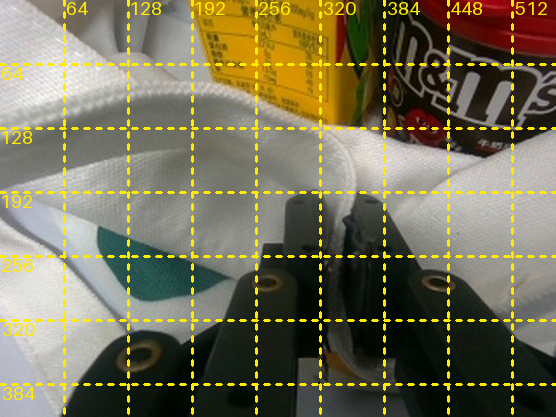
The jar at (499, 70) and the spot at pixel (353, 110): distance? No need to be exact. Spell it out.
four centimetres
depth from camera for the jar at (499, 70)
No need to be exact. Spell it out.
nine centimetres
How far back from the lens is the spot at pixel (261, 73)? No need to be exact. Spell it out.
eleven centimetres
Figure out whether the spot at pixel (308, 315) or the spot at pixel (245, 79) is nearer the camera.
the spot at pixel (308, 315)
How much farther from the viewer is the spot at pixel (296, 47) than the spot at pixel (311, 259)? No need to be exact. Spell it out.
three centimetres
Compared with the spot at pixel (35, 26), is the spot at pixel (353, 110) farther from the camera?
yes
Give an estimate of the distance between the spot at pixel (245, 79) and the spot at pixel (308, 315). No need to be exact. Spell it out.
seven centimetres
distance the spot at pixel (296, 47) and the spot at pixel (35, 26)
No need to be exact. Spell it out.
six centimetres
